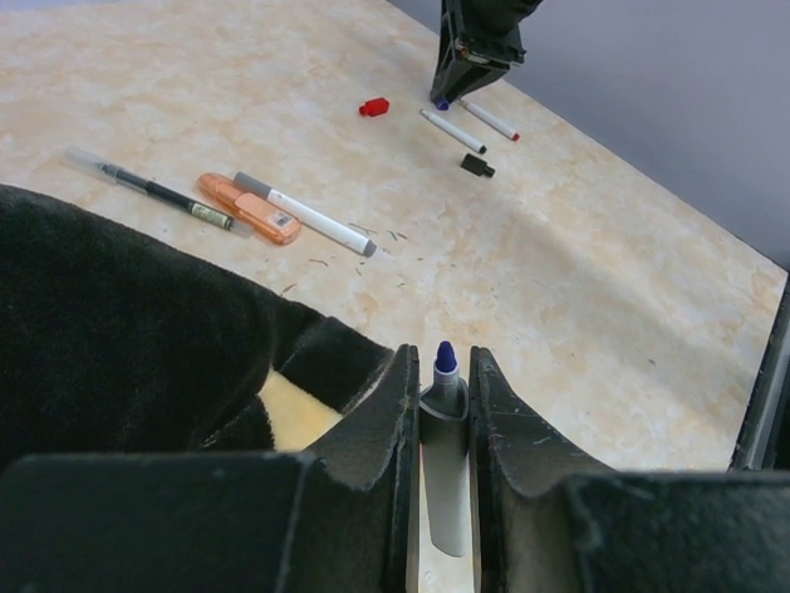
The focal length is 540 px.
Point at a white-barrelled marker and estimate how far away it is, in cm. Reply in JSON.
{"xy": [499, 125], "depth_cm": 61.6}
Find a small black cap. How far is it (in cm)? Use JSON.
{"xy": [472, 165], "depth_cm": 54.2}
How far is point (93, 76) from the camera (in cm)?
45.5
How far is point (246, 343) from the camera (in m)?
0.23
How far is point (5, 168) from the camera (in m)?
0.36
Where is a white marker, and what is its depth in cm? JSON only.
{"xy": [329, 228], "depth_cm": 41.6}
